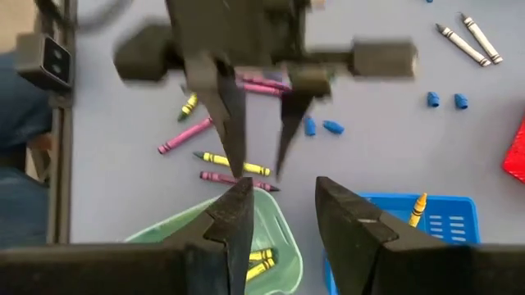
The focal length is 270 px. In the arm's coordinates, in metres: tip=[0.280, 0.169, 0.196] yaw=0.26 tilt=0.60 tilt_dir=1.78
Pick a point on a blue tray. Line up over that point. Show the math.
Blue tray: at (449, 218)
Spot straight below the gripper: (268, 203)
Error right in the image ≈ 0.199 m
Error up in the image ≈ -0.016 m
Image right, in the arm's axes = (cos(yaw), sin(yaw)) = (cos(0.26), sin(0.26)) = (0.966, 0.257)
Image up, in the arm's axes = (-sin(yaw), cos(yaw)) = (-0.257, 0.966)
Move = error right * image right + error up * image up = 0.199 * (0.966, 0.257) + (-0.016) * (-0.257, 0.966) = (0.196, 0.036) m
Target = tip + move = (0.280, 0.169) + (0.196, 0.036) = (0.476, 0.205) m
Distance to move = sqrt(0.196^2 + 0.036^2) = 0.199 m
Already lined up (within 0.02 m)? 0.199 >= 0.02, so no
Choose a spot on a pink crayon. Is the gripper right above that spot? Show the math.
Pink crayon: at (190, 132)
Spot straight below the gripper: (268, 203)
Error right in the image ≈ -0.089 m
Error up in the image ≈ 0.083 m
Image right, in the arm's axes = (cos(yaw), sin(yaw)) = (cos(0.26), sin(0.26)) = (0.966, 0.257)
Image up, in the arm's axes = (-sin(yaw), cos(yaw)) = (-0.257, 0.966)
Move = error right * image right + error up * image up = -0.089 * (0.966, 0.257) + 0.083 * (-0.257, 0.966) = (-0.107, 0.057) m
Target = tip + move = (0.280, 0.169) + (-0.107, 0.057) = (0.173, 0.226) m
Distance to move = sqrt((-0.107)^2 + 0.057^2) = 0.121 m
Lined up (within 0.02 m)? 0.121 >= 0.02, so no
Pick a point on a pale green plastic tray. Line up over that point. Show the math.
Pale green plastic tray: at (280, 279)
Spot straight below the gripper: (268, 203)
Error right in the image ≈ 0.012 m
Error up in the image ≈ -0.072 m
Image right, in the arm's axes = (cos(yaw), sin(yaw)) = (cos(0.26), sin(0.26)) = (0.966, 0.257)
Image up, in the arm's axes = (-sin(yaw), cos(yaw)) = (-0.257, 0.966)
Move = error right * image right + error up * image up = 0.012 * (0.966, 0.257) + (-0.072) * (-0.257, 0.966) = (0.030, -0.066) m
Target = tip + move = (0.280, 0.169) + (0.030, -0.066) = (0.310, 0.103) m
Distance to move = sqrt(0.030^2 + (-0.066)^2) = 0.072 m
Already lined up (within 0.02 m)? 0.072 >= 0.02, so no
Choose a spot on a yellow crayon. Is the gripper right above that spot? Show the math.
Yellow crayon: at (420, 205)
Spot straight below the gripper: (268, 203)
Error right in the image ≈ 0.149 m
Error up in the image ≈ -0.002 m
Image right, in the arm's axes = (cos(yaw), sin(yaw)) = (cos(0.26), sin(0.26)) = (0.966, 0.257)
Image up, in the arm's axes = (-sin(yaw), cos(yaw)) = (-0.257, 0.966)
Move = error right * image right + error up * image up = 0.149 * (0.966, 0.257) + (-0.002) * (-0.257, 0.966) = (0.144, 0.036) m
Target = tip + move = (0.280, 0.169) + (0.144, 0.036) = (0.424, 0.205) m
Distance to move = sqrt(0.144^2 + 0.036^2) = 0.148 m
Lined up (within 0.02 m)? 0.148 >= 0.02, so no
